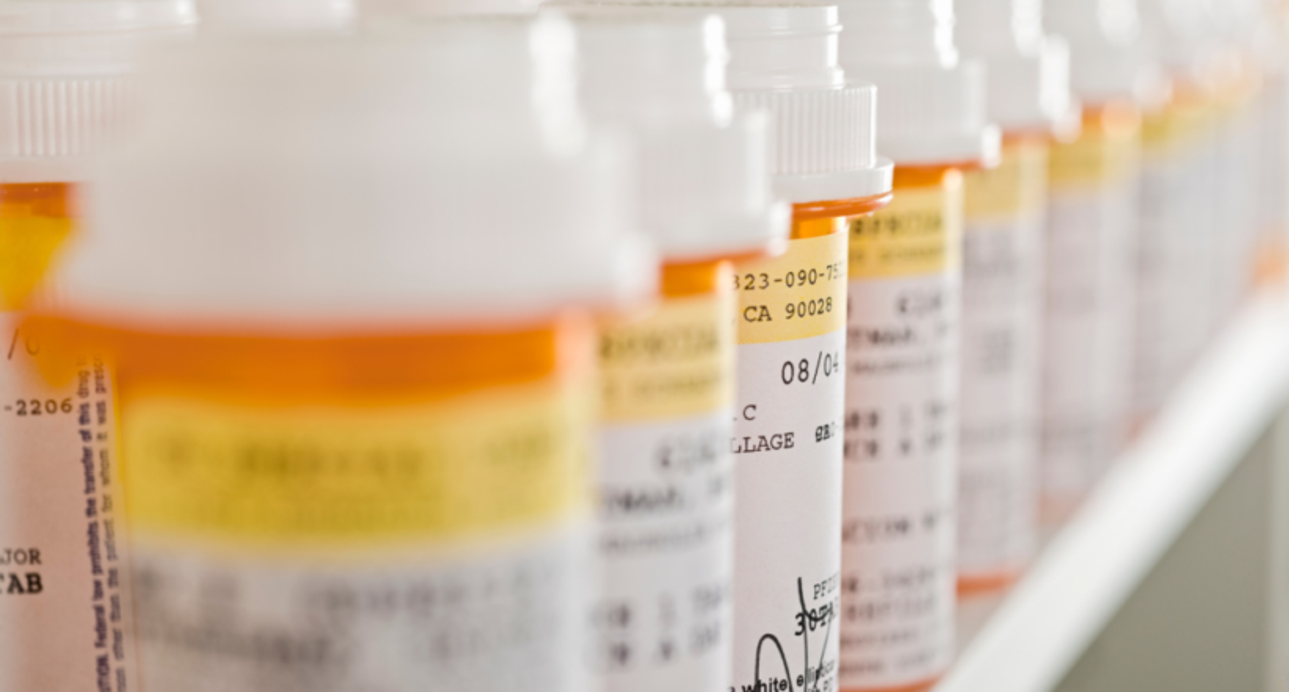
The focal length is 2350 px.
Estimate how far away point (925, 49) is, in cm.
26.1
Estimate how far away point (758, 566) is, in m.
0.221
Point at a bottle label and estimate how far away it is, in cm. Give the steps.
Location: (1002, 364)
Edges: (992, 581), (1011, 143)
Span in the image = √((1011 − 992)² + (581 − 143)²) = 438 px
Physical span ≈ 5.7 cm
Depth = focal length × physical span ÷ span in the image = 2350 × 5.7 ÷ 438 = 30.6 cm
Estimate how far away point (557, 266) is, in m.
0.159
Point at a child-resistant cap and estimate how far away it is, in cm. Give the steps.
Location: (365, 187)
Edges: (96, 202), (629, 169)
Span in the image = √((629 − 96)² + (202 − 169)²) = 534 px
Physical span ≈ 3.6 cm
Depth = focal length × physical span ÷ span in the image = 2350 × 3.6 ÷ 534 = 15.8 cm
